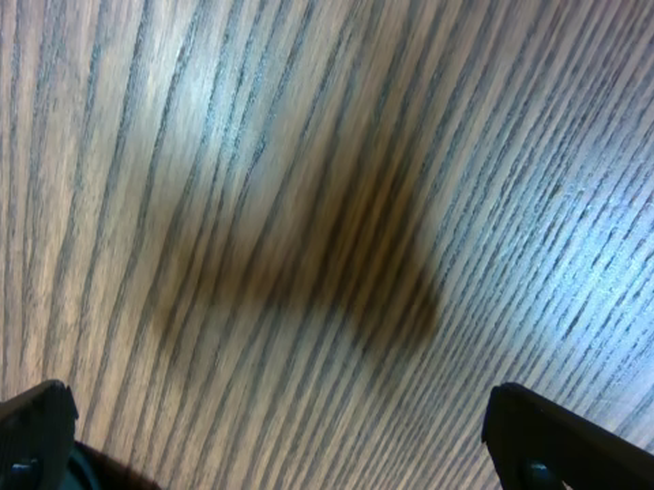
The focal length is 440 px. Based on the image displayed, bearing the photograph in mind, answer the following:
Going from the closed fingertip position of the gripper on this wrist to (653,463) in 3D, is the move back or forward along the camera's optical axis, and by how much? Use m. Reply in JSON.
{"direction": "back", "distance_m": 0.029}

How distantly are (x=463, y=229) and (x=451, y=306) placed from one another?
0.021 meters

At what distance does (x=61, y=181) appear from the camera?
0.364ft

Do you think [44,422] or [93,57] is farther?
[93,57]

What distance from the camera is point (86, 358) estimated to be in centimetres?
13.1

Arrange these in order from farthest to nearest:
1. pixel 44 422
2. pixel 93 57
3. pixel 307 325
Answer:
pixel 307 325
pixel 93 57
pixel 44 422

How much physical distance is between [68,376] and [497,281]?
0.428ft

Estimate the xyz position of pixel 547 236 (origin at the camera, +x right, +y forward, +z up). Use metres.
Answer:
(0.051, 0.110, 0.002)

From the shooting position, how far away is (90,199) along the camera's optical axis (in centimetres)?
11.2

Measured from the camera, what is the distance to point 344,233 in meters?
0.112

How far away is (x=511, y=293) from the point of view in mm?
115

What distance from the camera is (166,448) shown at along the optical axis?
141 millimetres

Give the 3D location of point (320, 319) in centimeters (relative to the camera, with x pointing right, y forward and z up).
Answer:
(-0.2, 12.1, -2.0)

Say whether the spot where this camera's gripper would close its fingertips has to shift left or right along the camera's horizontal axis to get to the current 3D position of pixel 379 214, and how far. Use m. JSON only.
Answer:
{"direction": "right", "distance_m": 0.023}

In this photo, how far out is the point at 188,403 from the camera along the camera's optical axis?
134mm

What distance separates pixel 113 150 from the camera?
108 mm

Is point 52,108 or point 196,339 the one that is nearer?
point 52,108

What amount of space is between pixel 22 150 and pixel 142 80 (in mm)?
40

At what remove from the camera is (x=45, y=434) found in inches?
3.08

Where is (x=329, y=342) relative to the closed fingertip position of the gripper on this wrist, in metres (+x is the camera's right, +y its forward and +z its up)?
(0.011, 0.029, 0.008)

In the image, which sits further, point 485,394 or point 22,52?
point 485,394

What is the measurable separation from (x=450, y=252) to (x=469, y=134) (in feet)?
0.094

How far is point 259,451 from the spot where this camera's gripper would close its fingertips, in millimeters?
55

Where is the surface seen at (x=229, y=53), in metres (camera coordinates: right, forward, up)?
(-0.022, 0.099, 0.044)

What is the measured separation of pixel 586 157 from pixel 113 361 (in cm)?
13.7

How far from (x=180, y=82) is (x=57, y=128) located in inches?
1.41

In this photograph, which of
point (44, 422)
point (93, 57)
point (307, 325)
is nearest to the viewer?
point (44, 422)
